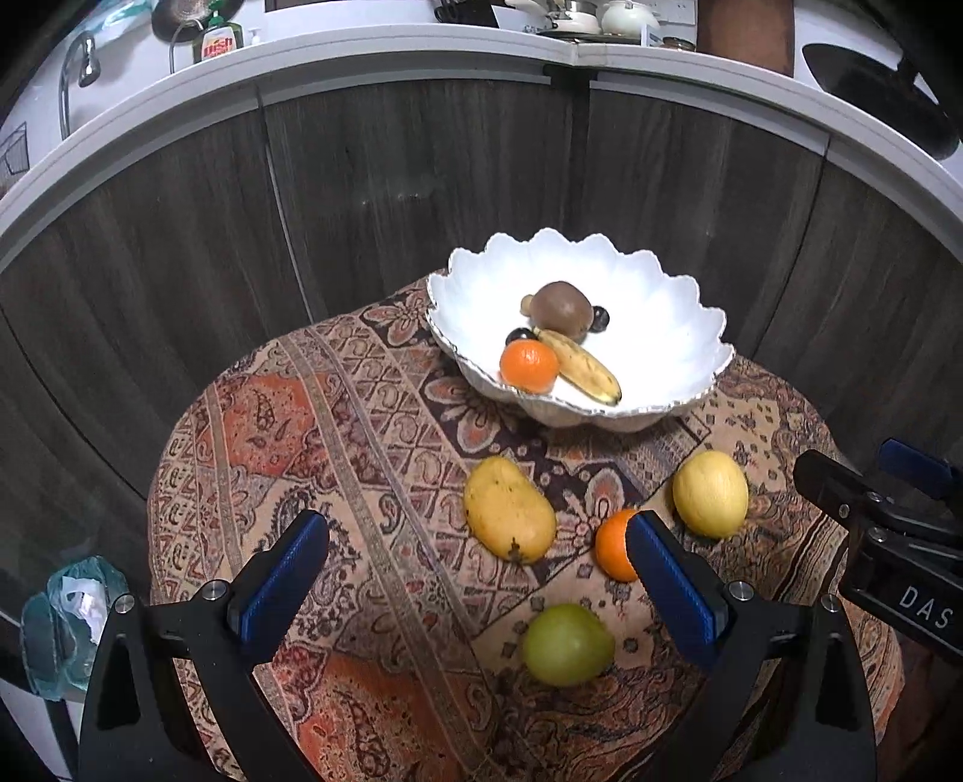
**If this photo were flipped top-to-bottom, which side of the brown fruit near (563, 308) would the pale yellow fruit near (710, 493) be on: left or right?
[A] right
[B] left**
A

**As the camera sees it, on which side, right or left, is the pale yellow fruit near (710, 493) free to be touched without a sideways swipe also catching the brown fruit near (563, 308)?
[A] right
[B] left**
A

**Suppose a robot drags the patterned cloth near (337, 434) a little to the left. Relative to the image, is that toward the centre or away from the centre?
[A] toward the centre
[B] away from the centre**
B

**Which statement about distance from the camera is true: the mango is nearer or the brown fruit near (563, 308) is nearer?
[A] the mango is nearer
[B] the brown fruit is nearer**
A

